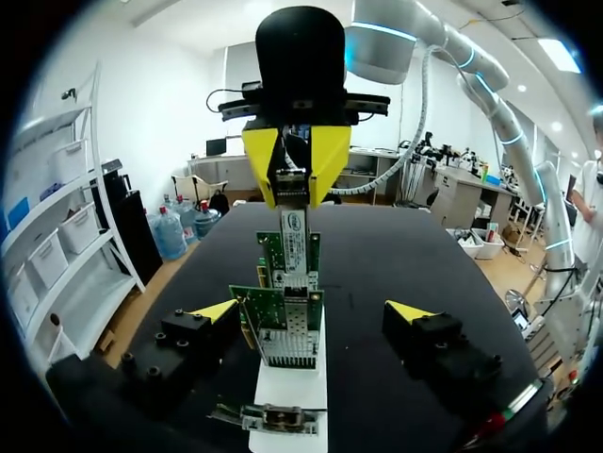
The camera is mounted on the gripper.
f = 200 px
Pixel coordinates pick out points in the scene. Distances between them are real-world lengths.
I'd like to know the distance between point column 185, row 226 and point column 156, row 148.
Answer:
105.1 centimetres.
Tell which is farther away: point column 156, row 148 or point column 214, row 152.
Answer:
Point column 214, row 152.
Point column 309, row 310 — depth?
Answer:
12.9 centimetres.
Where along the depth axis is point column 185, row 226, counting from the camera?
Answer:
165.2 centimetres.
